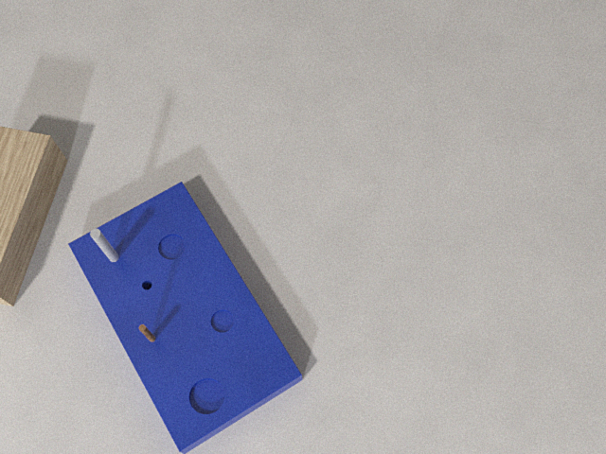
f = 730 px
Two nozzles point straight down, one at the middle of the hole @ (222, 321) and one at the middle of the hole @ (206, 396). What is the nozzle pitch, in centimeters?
5.7
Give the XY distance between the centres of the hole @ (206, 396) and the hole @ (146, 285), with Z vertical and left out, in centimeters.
9.9
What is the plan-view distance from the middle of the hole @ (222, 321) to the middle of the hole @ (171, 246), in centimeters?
7.4
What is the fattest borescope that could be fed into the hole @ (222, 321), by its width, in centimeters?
1.8
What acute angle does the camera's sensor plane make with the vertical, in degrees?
68
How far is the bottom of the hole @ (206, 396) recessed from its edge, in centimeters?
0.5
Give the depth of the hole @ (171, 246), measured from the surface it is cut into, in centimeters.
0.3
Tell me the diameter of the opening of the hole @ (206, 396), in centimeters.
2.6
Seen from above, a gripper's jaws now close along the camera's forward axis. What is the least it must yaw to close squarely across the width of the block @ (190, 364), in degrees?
58
